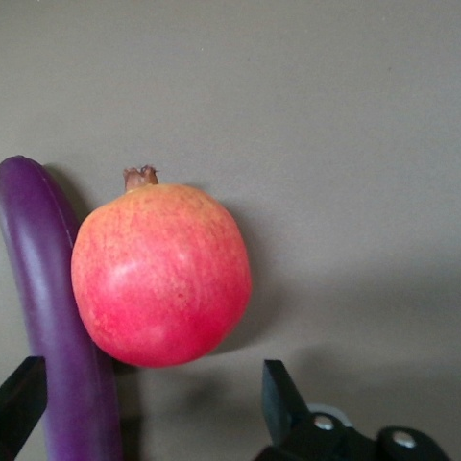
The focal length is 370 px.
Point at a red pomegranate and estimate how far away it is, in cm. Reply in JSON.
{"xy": [160, 278], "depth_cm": 13.4}
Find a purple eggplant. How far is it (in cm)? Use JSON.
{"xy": [55, 308], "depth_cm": 17.9}
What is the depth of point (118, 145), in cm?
21.9
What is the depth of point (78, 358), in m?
0.177
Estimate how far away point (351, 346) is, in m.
0.175
